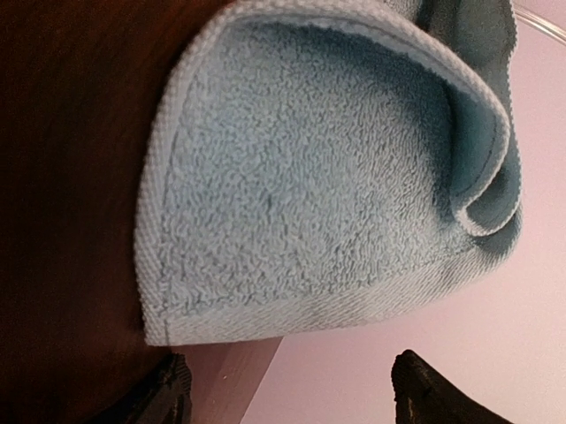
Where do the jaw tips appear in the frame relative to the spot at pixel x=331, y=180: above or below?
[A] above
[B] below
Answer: [B]
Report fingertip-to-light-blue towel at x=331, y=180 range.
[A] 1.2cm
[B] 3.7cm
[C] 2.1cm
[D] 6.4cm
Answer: [D]
